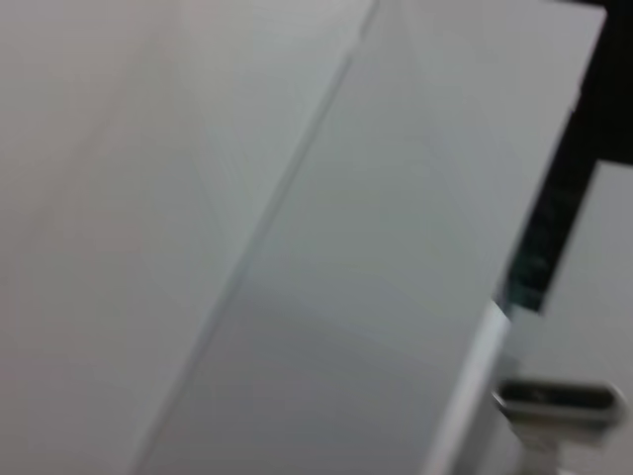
The distance between the lens and the point at (x=187, y=444) is 889 millimetres.
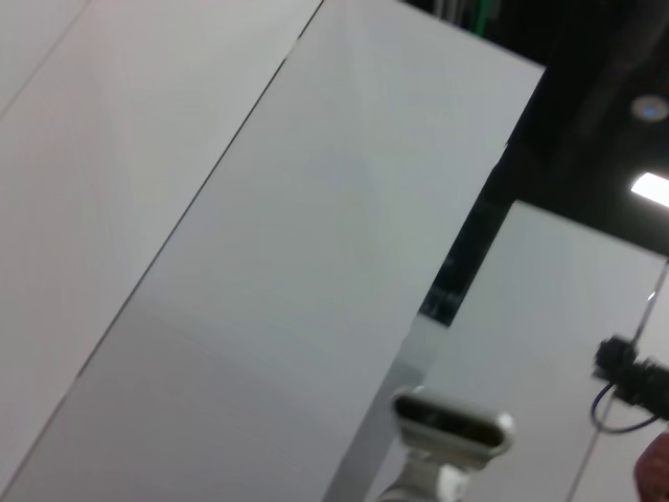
The distance between the lens and the point at (x=547, y=352) is 1455 millimetres.
